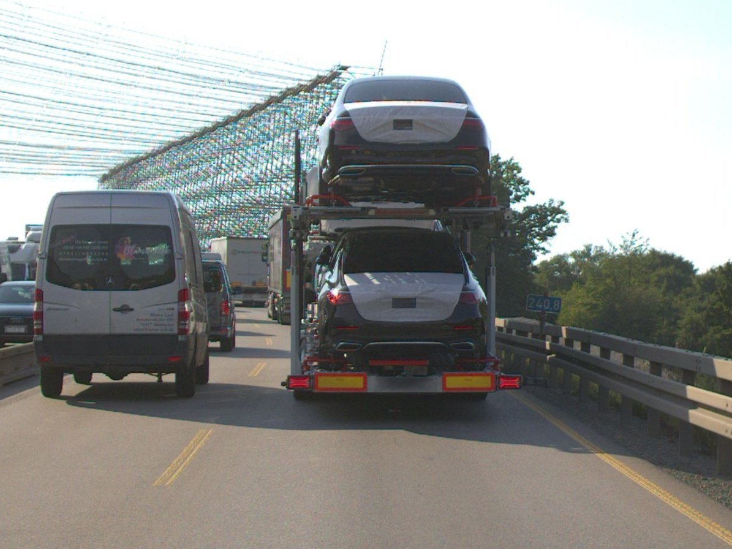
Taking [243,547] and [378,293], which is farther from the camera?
[378,293]

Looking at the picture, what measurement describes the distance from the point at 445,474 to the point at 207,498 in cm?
255

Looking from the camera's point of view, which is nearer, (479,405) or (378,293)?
(378,293)

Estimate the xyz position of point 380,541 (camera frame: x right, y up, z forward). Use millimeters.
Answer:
(87, -1593, 12579)

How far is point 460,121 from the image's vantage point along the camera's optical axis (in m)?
22.1

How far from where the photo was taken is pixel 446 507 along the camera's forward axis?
1437 cm

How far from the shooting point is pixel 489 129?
2216 centimetres

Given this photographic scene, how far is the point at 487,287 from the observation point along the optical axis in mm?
22393

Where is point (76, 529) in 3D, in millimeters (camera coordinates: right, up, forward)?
(-1780, -1553, 12934)

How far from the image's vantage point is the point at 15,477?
1622cm

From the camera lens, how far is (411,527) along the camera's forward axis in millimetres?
13336

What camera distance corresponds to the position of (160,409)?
24601mm

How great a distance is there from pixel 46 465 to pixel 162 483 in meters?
1.83

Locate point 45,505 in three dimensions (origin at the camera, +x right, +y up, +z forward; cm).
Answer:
(-217, -155, 1427)

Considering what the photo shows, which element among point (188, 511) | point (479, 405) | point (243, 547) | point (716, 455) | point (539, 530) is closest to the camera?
point (243, 547)

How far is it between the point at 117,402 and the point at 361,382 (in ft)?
14.6

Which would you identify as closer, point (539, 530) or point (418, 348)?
point (539, 530)

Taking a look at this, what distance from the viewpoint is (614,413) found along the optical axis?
2526 centimetres

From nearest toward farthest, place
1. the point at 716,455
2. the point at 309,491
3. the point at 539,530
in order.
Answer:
1. the point at 539,530
2. the point at 309,491
3. the point at 716,455

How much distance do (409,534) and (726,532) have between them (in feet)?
6.56

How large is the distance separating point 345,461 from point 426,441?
2.42m

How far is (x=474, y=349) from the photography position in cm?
2221

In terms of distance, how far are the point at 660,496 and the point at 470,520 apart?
7.30ft
